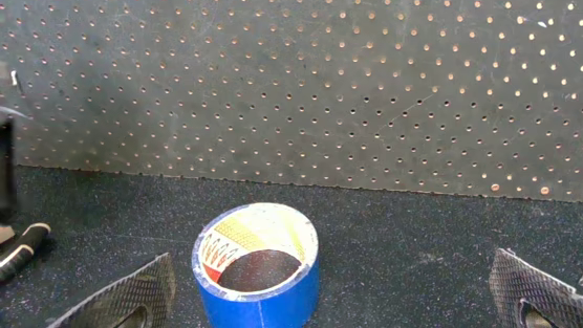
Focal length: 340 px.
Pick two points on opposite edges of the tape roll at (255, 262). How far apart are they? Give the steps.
Physical size ≈ 8.1 cm
Opposite edges: (193, 269), (317, 269)
Size in the image = 317 - 193 = 124 px
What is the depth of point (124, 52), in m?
0.348
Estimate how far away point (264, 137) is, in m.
0.370
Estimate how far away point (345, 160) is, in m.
0.371
